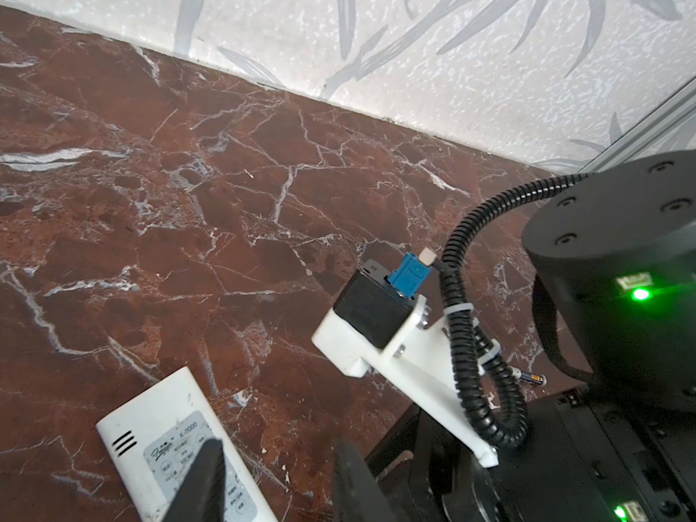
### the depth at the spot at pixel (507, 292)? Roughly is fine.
about 470 mm

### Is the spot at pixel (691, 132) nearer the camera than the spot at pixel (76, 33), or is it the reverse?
the spot at pixel (76, 33)

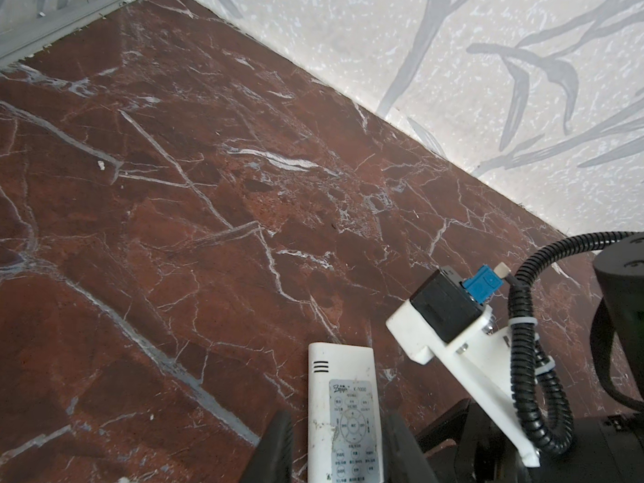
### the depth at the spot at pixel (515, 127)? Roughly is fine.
about 488 mm

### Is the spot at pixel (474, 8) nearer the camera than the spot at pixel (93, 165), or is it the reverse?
the spot at pixel (93, 165)

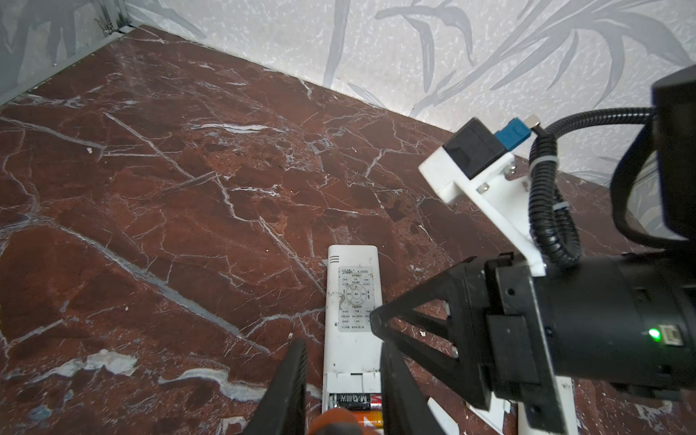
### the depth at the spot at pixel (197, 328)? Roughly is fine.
about 204 mm

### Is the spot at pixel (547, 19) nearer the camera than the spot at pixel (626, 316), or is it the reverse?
the spot at pixel (626, 316)

